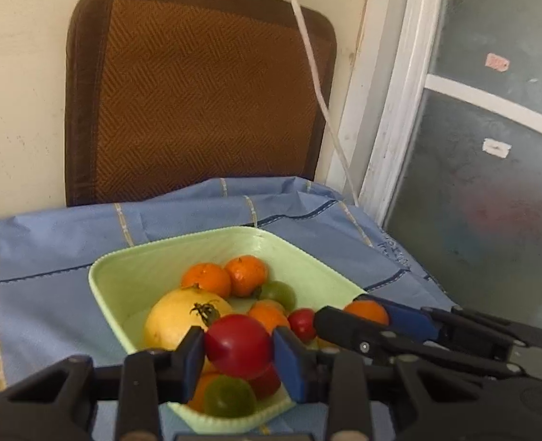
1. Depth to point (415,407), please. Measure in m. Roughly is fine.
0.07 metres.
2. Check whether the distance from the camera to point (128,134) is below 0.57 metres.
Yes.
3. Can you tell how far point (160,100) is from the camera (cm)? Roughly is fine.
38 centimetres.
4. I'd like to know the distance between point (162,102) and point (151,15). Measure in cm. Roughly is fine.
11 centimetres.
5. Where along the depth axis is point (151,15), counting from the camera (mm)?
320 millimetres.
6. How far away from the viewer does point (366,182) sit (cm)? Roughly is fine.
61 centimetres.
